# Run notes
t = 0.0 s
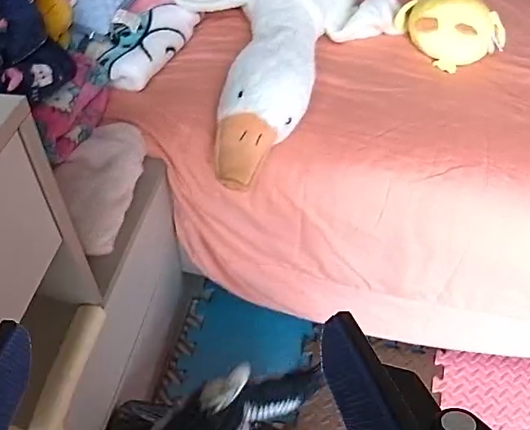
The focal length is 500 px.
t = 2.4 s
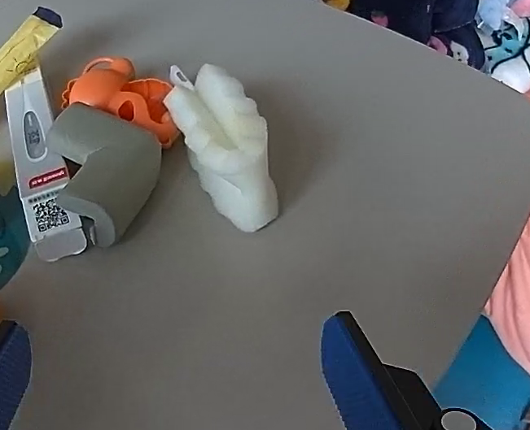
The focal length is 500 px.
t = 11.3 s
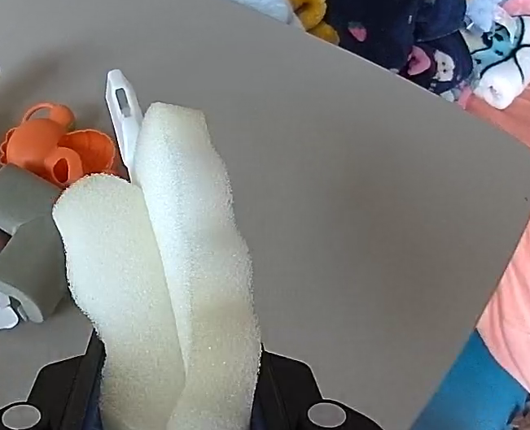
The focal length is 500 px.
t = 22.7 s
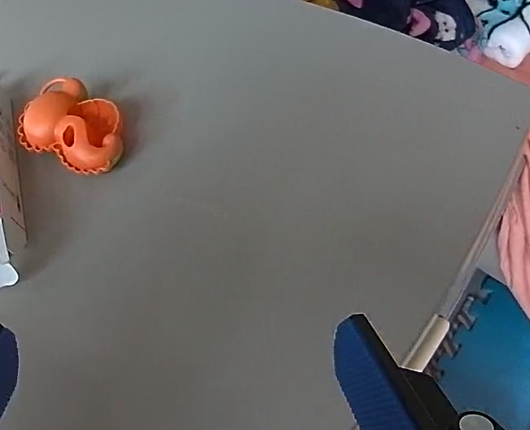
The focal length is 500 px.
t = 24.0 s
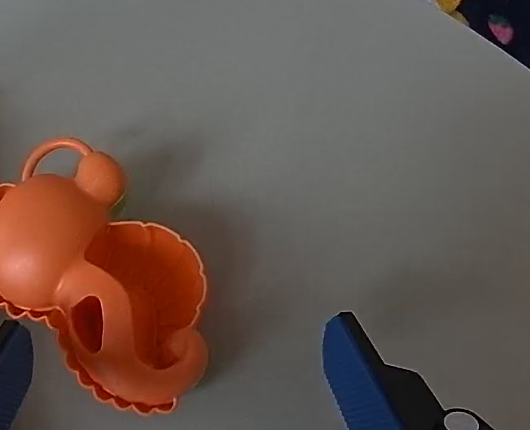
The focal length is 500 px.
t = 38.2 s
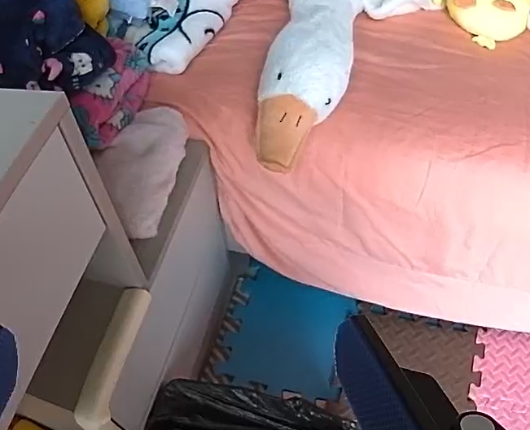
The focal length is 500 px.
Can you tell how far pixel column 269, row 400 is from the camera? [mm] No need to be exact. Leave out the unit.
753
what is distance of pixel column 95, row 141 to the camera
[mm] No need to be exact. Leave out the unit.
696
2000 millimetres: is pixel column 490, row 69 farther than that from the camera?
No
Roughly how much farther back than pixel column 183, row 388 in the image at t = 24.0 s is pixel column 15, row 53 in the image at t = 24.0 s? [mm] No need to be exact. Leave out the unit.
74
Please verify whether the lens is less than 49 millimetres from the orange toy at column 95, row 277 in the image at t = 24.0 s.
No
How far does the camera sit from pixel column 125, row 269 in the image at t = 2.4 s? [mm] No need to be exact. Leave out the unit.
231
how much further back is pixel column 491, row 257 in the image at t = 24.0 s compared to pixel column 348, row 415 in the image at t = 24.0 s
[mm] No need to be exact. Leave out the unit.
54
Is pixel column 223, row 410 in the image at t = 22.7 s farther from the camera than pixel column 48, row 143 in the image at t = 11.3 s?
No
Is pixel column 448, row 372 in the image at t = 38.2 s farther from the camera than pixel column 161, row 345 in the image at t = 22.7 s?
Yes
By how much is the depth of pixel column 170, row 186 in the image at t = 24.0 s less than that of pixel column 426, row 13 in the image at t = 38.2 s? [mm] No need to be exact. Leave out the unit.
781
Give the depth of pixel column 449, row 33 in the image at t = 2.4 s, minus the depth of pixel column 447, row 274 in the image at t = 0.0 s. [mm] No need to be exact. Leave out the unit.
-295
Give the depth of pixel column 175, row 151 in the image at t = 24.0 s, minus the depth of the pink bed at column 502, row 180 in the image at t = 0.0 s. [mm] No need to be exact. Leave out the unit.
-580
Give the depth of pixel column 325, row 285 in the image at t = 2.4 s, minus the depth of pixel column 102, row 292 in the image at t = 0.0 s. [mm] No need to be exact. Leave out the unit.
-399
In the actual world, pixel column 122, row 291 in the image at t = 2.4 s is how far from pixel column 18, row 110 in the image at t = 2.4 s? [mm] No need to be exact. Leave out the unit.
133
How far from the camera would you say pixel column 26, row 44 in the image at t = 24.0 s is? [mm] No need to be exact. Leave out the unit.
196
